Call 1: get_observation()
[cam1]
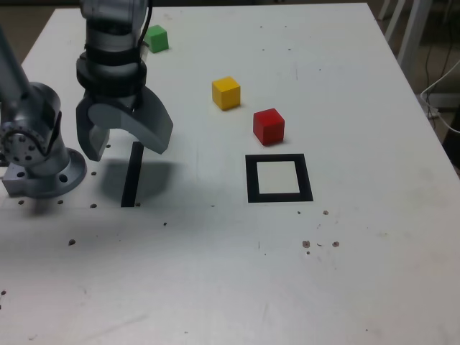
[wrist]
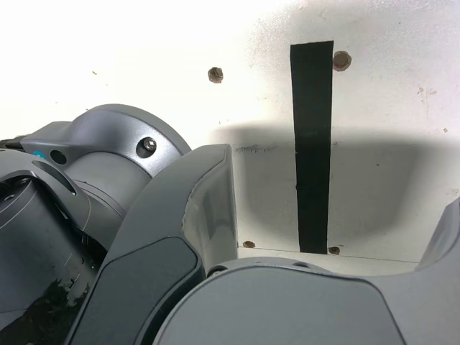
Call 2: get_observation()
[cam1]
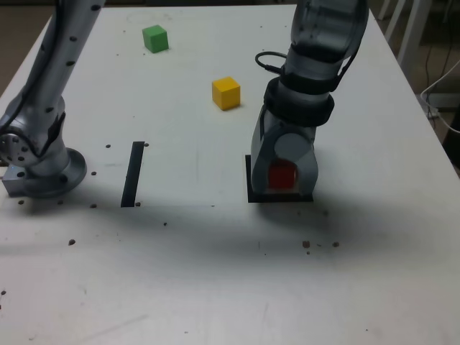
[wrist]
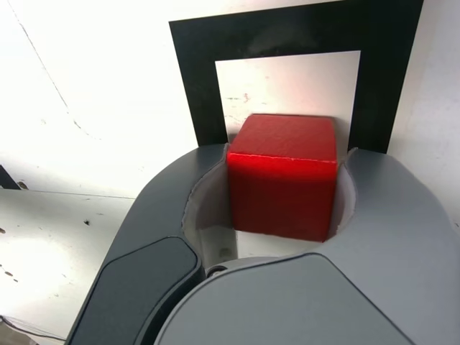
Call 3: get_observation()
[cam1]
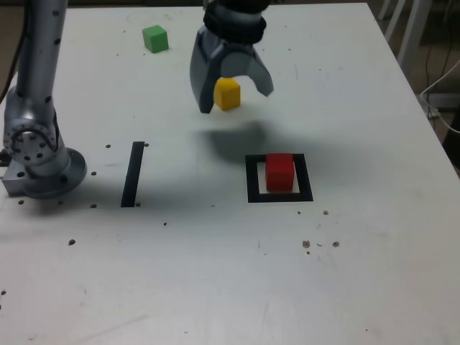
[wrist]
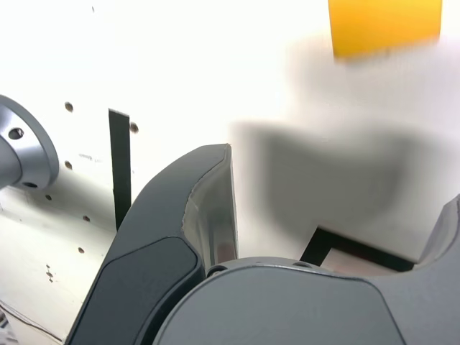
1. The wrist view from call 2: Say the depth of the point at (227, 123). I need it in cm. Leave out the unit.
14.7
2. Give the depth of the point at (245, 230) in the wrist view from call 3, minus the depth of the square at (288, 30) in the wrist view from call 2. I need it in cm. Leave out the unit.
13.8
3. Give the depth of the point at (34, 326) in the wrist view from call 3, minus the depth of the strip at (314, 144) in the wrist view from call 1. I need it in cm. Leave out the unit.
39.3
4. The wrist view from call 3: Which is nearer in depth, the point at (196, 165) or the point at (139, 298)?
point at (139, 298)
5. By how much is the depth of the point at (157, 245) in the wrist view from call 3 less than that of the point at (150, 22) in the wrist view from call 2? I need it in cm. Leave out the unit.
5.1
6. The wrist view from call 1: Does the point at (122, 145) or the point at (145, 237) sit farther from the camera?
point at (122, 145)
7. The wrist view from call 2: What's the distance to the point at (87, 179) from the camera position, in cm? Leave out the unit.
20.3
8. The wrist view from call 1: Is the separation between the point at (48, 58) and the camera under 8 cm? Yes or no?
No
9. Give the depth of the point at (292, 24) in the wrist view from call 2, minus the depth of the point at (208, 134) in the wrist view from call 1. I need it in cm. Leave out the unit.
-6.5
